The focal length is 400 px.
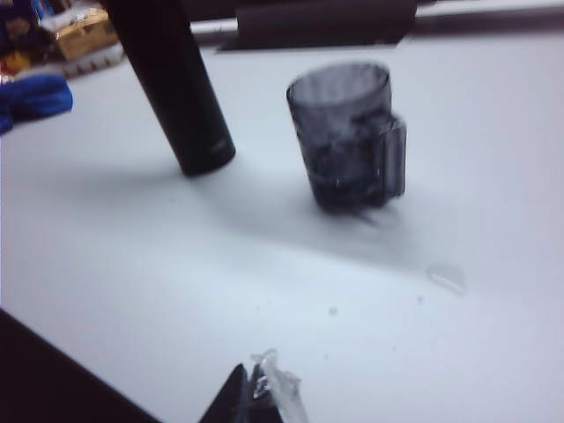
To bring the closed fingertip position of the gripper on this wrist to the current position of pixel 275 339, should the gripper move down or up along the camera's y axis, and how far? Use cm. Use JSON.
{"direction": "down", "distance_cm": 4.3}

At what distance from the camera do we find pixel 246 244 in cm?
32.5

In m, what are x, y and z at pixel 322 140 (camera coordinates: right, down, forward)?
(0.026, -0.050, 0.290)

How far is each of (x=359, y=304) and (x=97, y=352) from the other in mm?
179

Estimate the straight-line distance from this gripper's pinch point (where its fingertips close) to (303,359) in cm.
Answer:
14.9

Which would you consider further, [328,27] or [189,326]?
[328,27]

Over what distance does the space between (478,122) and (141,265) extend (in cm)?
33.6

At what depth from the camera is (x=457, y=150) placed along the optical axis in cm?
36.0

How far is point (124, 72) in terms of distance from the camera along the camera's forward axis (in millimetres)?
821

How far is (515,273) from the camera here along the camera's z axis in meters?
0.25

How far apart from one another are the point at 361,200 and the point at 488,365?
0.15m

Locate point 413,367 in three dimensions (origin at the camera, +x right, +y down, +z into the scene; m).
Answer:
(0.068, 0.085, 0.217)

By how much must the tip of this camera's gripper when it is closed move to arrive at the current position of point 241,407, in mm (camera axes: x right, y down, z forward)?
(0, 4, -12)

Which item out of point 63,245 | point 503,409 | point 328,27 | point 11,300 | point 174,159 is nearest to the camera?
point 503,409

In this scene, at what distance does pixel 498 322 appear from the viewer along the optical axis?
0.740 ft

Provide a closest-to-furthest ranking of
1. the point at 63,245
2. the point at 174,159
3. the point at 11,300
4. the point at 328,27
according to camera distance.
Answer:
the point at 11,300
the point at 63,245
the point at 174,159
the point at 328,27

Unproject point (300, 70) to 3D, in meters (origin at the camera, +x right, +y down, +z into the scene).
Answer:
(0.021, -0.210, 0.604)

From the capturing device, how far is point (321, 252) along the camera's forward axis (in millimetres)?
299

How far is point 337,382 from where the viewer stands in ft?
0.72

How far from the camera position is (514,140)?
0.35 meters

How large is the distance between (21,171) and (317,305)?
1.597ft

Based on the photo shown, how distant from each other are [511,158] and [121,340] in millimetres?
333

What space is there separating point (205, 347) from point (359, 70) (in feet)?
0.77

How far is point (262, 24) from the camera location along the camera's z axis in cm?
79.3

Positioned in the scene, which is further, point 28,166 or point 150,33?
point 28,166

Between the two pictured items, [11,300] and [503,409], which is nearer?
[503,409]

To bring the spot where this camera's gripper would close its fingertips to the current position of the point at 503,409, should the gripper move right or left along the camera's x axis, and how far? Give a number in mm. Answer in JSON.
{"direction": "right", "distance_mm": 112}
